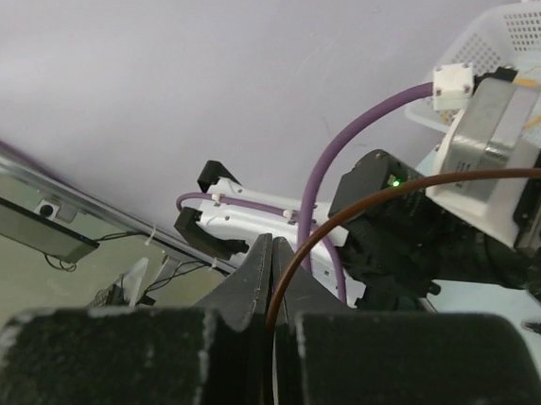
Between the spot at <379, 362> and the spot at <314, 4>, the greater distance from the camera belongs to the spot at <314, 4>.
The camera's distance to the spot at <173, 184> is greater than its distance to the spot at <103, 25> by 0.16 m.
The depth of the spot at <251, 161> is 0.78 m.
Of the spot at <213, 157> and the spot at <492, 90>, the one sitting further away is the spot at <213, 157>.
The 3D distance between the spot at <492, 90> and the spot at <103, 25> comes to 0.63 m.
